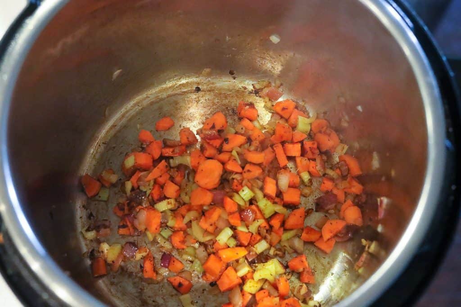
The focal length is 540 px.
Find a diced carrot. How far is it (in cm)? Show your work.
Location: (232, 254)
Endpoints: (219, 256), (247, 250)
Size in pixels = √((247 − 219)² + (256 − 250)²) = 29 px
Real size ≈ 2.0 cm
Distance from the camera = focal length × real size ÷ size in pixels = 540 × 2.0 ÷ 29 = 37.2 cm
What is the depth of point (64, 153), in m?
0.388
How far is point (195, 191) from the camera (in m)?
0.394
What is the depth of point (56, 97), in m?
0.363
